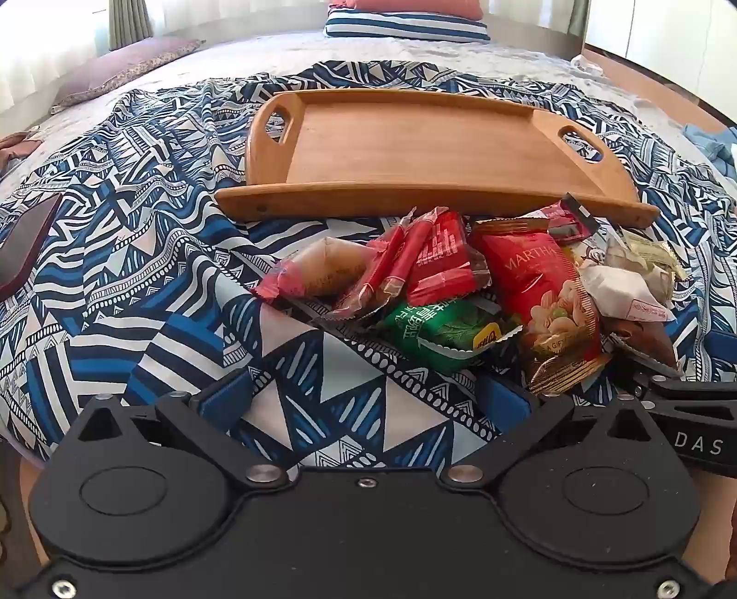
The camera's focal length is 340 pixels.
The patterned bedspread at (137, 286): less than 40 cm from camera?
yes
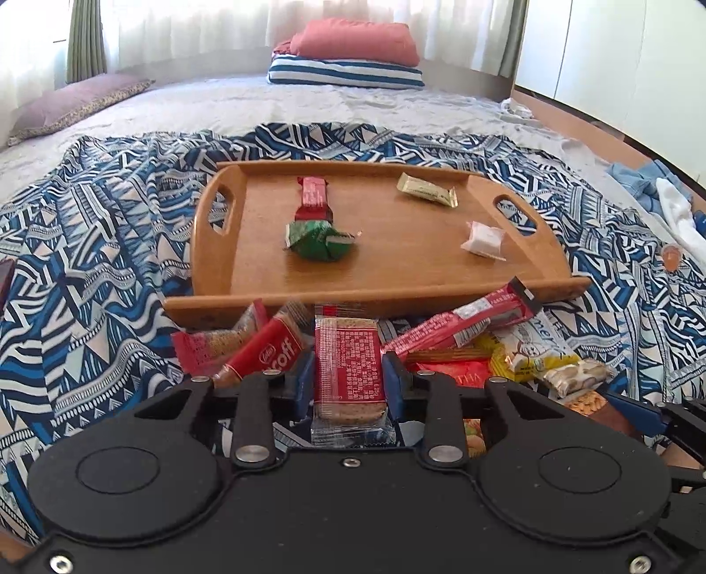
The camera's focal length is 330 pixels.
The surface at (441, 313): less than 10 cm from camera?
no
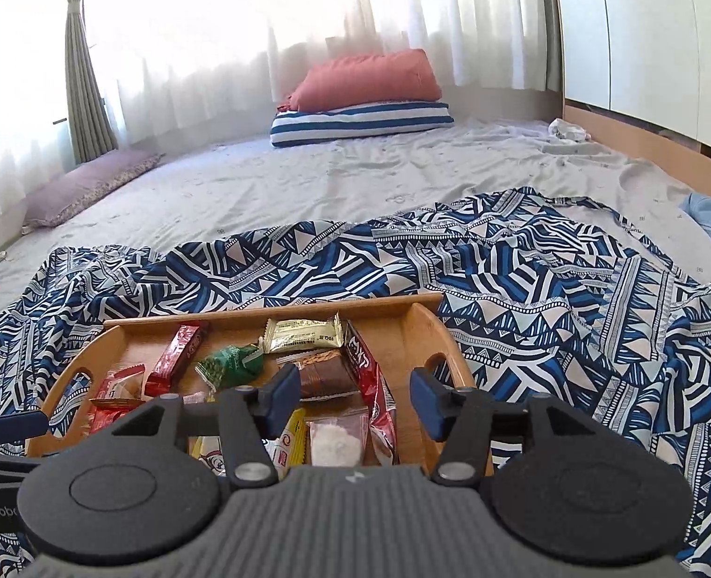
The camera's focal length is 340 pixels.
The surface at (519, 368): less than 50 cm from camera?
yes
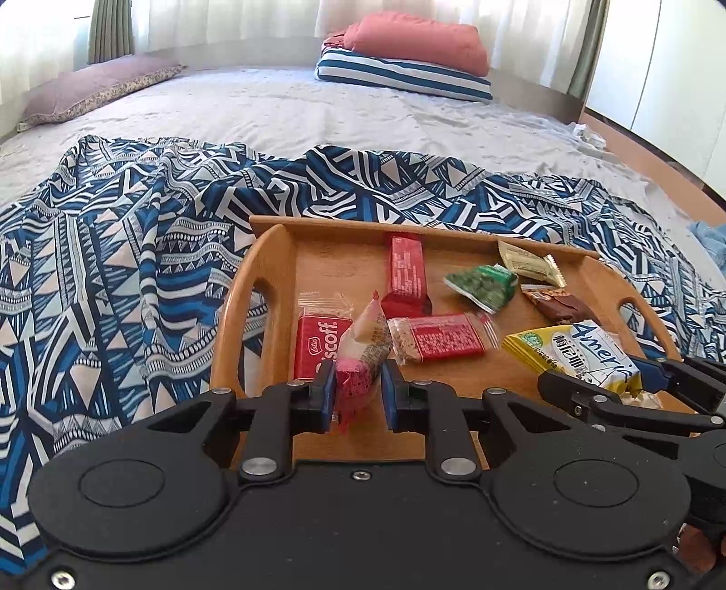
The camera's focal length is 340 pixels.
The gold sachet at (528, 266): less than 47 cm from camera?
yes
